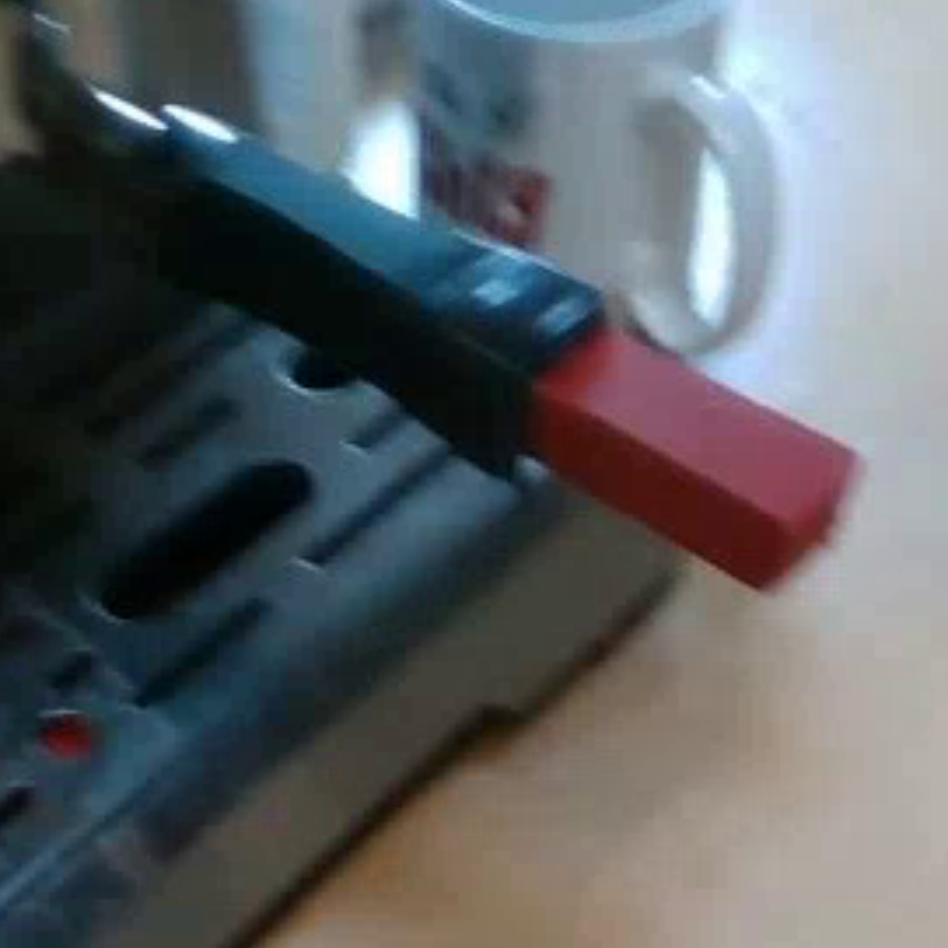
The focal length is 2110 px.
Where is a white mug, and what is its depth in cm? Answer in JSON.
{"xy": [575, 1], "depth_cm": 57.0}
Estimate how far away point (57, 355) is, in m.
0.469
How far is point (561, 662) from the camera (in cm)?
46.0
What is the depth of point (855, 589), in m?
0.507
